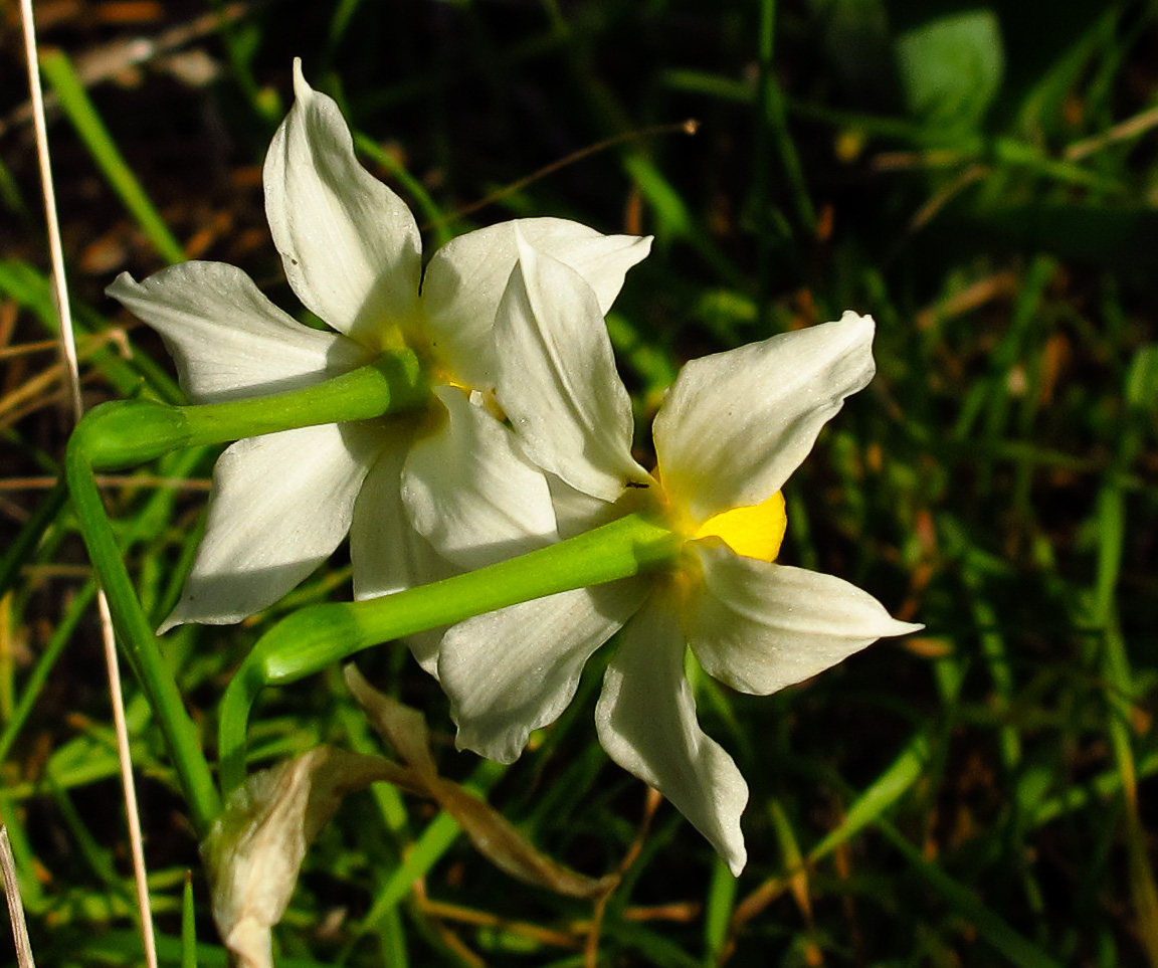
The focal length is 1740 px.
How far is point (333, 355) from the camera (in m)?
0.122
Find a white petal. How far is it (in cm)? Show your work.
Position in the image: (338, 225)
Endpoints: (295, 62), (380, 350)
Span in the image = sqrt((380 - 295)**2 + (350 - 62)**2) = 300 px
Physical span ~ 2.0 cm
Depth = focal length * physical span / span in the image = 1740 * 2.0 / 300 = 11.6 cm
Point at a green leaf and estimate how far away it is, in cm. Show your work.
Position in the image: (952, 69)
Endpoints: (935, 128), (969, 10)
Span in the image = sqrt((969 - 935)**2 + (128 - 10)**2) = 123 px
Physical span ~ 1.3 cm
Depth = focal length * physical span / span in the image = 1740 * 1.3 / 123 = 18.4 cm
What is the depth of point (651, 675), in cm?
11.3
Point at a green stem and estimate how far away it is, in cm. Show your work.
Position in the image: (431, 611)
Endpoints: (222, 699), (667, 528)
Span in the image = sqrt((667 - 222)**2 + (699 - 528)**2) = 477 px
Physical span ~ 2.8 cm
Depth = focal length * physical span / span in the image = 1740 * 2.8 / 477 = 10.2 cm
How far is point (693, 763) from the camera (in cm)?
10.9
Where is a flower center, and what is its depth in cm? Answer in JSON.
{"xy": [749, 528], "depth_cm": 11.6}
